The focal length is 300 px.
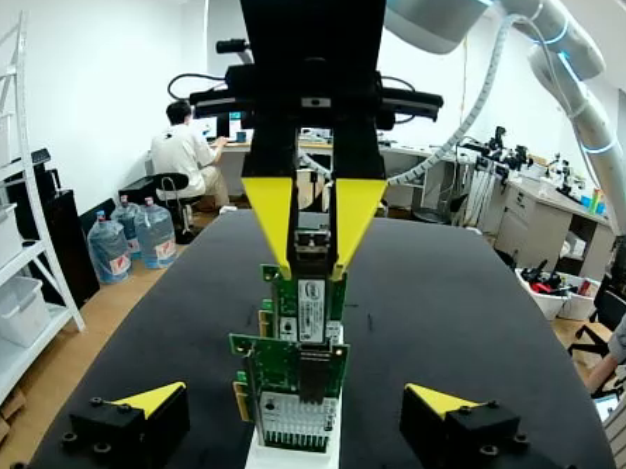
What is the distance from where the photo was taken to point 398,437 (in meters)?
0.226

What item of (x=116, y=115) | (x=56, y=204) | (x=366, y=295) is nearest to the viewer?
(x=366, y=295)

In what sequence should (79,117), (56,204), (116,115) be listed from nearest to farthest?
1. (56,204)
2. (79,117)
3. (116,115)

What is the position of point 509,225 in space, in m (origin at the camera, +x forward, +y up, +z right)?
(1.804, 0.122, 1.421)

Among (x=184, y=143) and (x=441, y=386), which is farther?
(x=184, y=143)

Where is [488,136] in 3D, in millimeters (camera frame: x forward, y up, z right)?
(2632, 1102, 1855)

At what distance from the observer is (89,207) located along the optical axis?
182.8 cm

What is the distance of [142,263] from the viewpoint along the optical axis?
1.910 meters

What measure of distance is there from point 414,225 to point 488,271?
0.781 ft

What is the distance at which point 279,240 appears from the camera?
5.84 inches

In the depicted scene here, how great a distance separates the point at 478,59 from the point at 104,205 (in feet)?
12.523

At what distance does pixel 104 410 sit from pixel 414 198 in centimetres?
289.7

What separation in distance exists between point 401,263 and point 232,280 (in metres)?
0.311

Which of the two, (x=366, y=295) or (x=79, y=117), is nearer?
(x=366, y=295)

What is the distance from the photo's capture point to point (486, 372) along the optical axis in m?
0.298

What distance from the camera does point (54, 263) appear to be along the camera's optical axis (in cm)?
105.6

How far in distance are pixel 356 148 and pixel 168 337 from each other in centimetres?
32.6

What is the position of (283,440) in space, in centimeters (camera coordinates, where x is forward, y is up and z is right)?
(17.9, -15.1, -2.0)

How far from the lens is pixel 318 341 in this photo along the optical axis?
145mm

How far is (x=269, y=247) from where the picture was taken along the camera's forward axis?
22.80 inches

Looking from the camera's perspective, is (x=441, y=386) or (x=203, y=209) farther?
(x=203, y=209)

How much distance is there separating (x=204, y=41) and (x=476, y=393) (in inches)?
143.05

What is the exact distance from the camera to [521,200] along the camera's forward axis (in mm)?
1663
